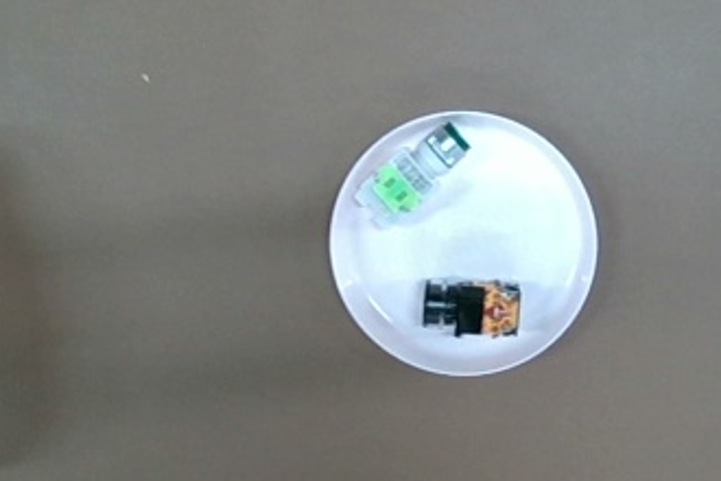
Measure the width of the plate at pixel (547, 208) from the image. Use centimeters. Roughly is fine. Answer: 19 centimeters
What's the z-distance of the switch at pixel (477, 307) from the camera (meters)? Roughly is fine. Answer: 0.59 meters
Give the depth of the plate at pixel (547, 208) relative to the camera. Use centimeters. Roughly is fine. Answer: 59 centimeters
